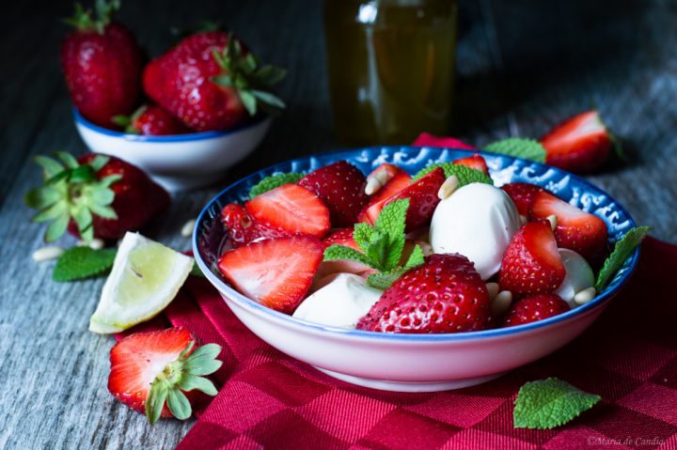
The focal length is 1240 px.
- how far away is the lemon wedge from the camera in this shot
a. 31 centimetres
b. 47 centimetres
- b. 47 centimetres
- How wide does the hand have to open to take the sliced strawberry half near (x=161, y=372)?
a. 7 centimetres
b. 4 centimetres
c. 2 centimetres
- b. 4 centimetres
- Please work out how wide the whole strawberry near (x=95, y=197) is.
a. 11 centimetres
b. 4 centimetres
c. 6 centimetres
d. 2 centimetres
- b. 4 centimetres
